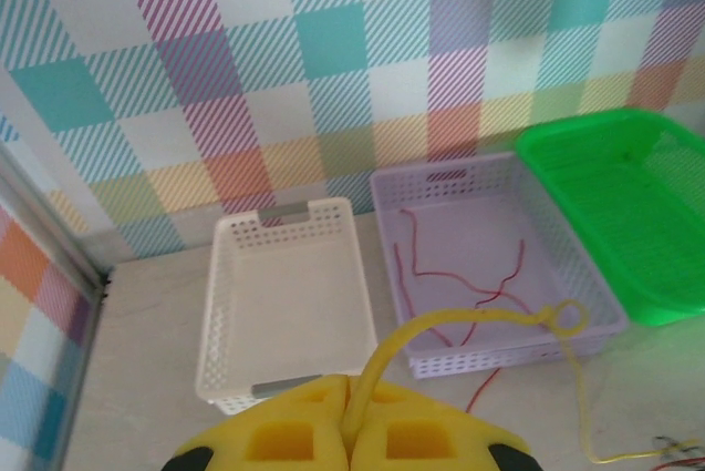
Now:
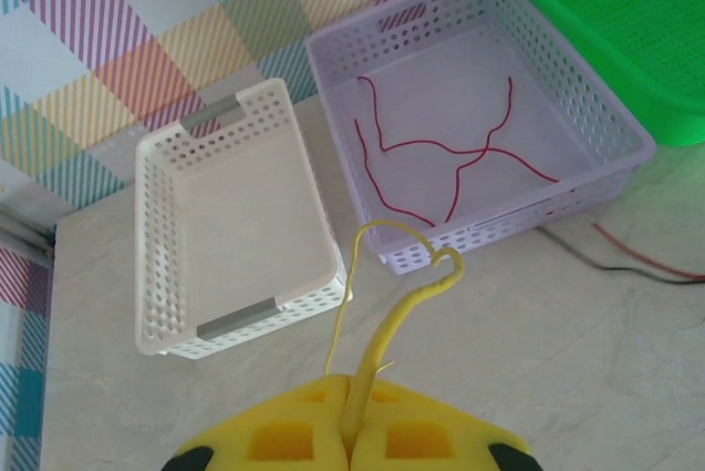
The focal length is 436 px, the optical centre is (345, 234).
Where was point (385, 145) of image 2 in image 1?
[418, 270]
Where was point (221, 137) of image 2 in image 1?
[284, 231]
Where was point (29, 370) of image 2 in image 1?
[56, 393]
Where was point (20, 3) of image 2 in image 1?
[177, 106]
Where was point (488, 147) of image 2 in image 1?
[501, 292]
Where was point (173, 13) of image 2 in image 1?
[280, 134]
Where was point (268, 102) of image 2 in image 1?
[331, 214]
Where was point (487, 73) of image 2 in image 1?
[505, 232]
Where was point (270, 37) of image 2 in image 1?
[344, 165]
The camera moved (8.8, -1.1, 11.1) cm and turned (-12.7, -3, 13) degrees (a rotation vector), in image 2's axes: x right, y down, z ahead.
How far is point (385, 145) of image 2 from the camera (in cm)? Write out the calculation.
In image 1: (418, 270)
Lens distortion: small
Without the rotation = (418, 270) rotated by (12.7, 3, -13) degrees = (438, 153)
Disparity in x = 438 - 385 = 53 px
Pixels from centre = 438 - 345 = 93 px
Depth = (focal length * move right - pixels from centre * move ahead) / disparity = (436 * 8.8 - 93 * 11.1) / 53 = (3836.8 - 1032.3) / 53 = 2804.5 / 53 = 52.9 cm
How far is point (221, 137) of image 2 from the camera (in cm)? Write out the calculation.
In image 1: (284, 231)
Lens distortion: small
Without the rotation = (284, 231) rotated by (12.7, 3, -13) degrees = (296, 145)
Disparity in x = 296 - 221 = 75 px
Pixels from centre = 296 - 345 = -49 px
Depth = (focal length * move right - pixels from centre * move ahead) / disparity = (436 * 8.8 - (-49) * 11.1) / 75 = (3836.8 - (-543.9)) / 75 = 4380.7 / 75 = 58.4 cm
